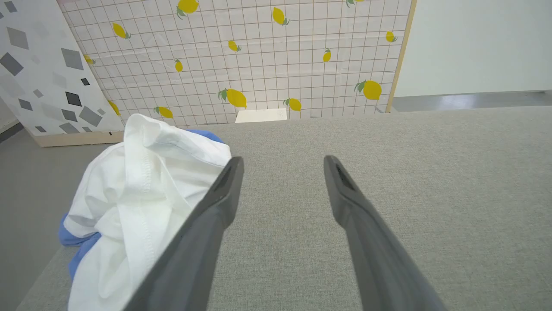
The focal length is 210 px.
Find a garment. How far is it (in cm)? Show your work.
Location: (148, 178)
Opposite edges: (72, 282), (182, 130)
Size in pixels = √((182 - 72)² + (282 - 130)²) = 188 px
Real size ≈ 15.8 cm
Depth = focal length · real size / size in pixels = 210 · 15.8 / 188 = 17.6 cm
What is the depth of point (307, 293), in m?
0.184
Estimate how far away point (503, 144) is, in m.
0.314
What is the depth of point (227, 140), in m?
0.394
